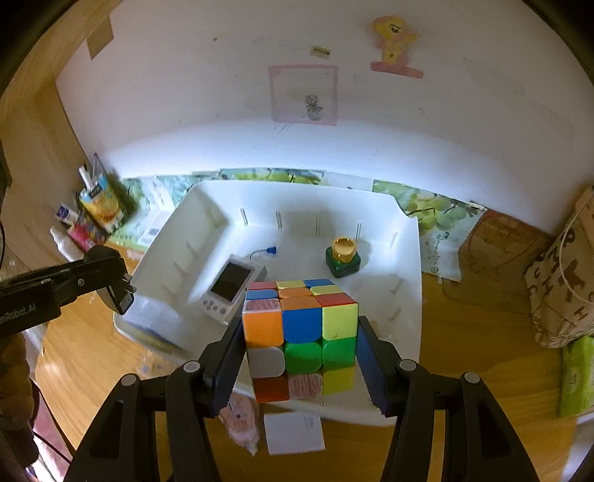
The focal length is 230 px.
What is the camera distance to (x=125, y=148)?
29.9 centimetres

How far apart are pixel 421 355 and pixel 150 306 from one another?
0.31 m

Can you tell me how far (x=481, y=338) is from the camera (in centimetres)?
22.6

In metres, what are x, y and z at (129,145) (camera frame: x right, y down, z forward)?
(-0.317, -0.215, 0.293)

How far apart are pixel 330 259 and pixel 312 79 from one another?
21.4 centimetres

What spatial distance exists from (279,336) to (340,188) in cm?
22.0

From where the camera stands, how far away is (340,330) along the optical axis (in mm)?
99

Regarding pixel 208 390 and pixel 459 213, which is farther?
pixel 459 213

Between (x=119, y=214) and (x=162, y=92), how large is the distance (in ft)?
1.10

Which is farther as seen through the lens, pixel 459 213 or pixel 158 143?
pixel 158 143

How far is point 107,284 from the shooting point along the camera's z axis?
11.5cm

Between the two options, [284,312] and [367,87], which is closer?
[284,312]

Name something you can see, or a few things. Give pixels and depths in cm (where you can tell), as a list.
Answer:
- dark screen (230, 289): 27.3 cm
- gold lid (343, 256): 27.1 cm
- multicoloured puzzle cube (301, 334): 9.6 cm
- patterned bag (561, 282)
- white card (293, 432): 17.6 cm

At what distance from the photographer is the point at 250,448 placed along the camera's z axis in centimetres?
17.8

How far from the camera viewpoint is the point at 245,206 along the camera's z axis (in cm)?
33.6

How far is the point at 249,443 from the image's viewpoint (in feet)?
0.59

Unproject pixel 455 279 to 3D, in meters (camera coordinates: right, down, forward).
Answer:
(0.223, 0.025, 0.276)

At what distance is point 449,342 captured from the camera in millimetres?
233
